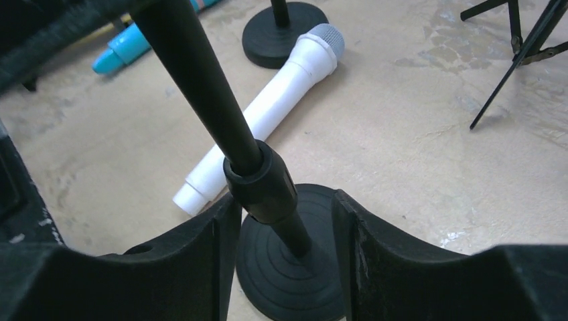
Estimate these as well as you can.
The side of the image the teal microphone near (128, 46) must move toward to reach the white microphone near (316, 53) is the right.
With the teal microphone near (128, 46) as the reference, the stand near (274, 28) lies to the right in the picture.
